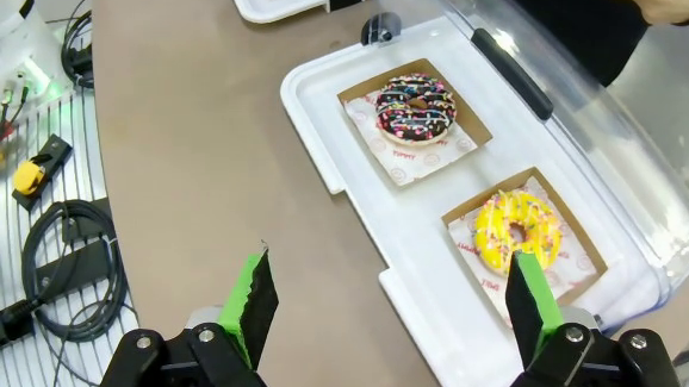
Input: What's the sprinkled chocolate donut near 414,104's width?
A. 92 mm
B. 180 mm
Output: A.
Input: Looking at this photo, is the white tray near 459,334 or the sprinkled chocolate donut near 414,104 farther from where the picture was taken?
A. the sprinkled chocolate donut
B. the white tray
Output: A.
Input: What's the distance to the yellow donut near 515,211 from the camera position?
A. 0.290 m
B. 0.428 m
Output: B.
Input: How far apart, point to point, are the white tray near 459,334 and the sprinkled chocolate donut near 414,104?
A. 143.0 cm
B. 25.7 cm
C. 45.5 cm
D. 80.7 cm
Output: B.
